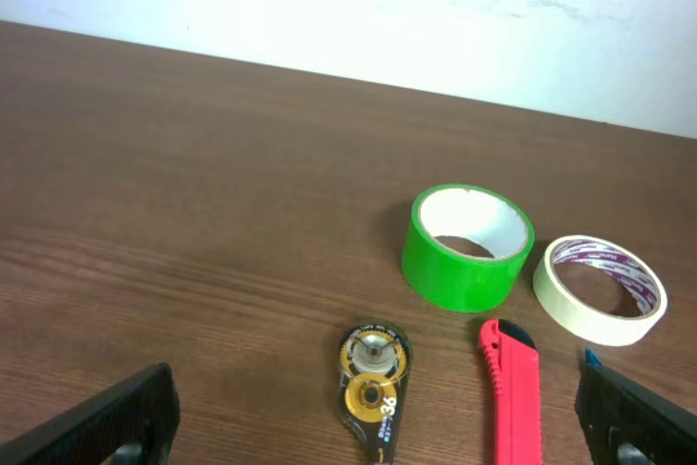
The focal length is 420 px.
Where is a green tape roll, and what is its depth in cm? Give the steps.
Position in the image: (464, 282)
Endpoints: (408, 230), (520, 267)
Span in the image = sqrt((520 - 408)^2 + (267 - 230)^2) = 118 px
Physical span: about 7.9 cm
Depth = focal length * physical span / span in the image = 420 * 7.9 / 118 = 28.1 cm
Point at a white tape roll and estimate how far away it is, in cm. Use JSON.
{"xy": [609, 330], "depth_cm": 28.4}
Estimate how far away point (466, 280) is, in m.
0.279
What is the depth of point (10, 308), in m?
0.259
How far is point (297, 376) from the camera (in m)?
0.249
